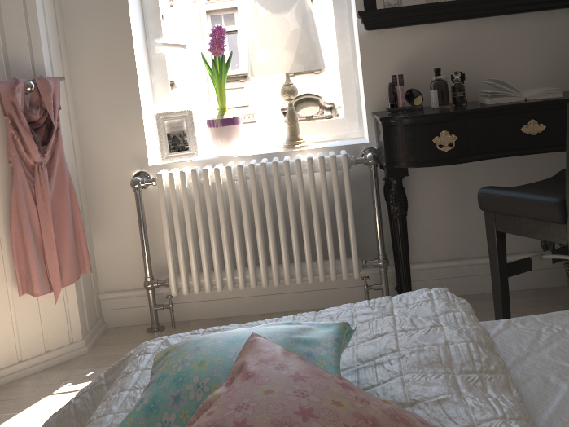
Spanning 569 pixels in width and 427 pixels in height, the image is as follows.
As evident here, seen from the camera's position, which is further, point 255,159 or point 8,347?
point 255,159

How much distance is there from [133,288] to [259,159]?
2.63 feet

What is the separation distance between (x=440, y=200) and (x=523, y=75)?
624 millimetres

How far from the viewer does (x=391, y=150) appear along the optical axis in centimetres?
269

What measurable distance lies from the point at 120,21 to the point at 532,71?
174cm

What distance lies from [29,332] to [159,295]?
1.94 feet

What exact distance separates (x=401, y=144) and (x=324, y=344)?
165 cm

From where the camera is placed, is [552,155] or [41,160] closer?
[41,160]

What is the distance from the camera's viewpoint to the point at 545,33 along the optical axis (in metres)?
2.92

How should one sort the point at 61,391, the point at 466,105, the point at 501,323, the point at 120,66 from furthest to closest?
the point at 120,66 > the point at 466,105 > the point at 61,391 > the point at 501,323

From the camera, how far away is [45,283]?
9.00 ft

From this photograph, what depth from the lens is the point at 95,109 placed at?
3046 millimetres

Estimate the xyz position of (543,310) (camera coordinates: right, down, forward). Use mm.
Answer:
(1007, 374, 2868)

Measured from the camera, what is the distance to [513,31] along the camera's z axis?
115 inches

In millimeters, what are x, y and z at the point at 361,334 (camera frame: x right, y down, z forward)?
(142, 222, 1368)

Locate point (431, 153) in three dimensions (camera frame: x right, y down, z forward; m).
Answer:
(0.53, -0.22, 2.61)

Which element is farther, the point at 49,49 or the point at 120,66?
the point at 120,66

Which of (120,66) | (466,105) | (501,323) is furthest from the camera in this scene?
(120,66)

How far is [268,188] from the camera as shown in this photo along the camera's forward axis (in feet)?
9.60

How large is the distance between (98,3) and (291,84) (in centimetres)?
89

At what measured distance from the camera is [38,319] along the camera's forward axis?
281 cm

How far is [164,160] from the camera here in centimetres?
310

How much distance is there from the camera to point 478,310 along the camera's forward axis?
295cm
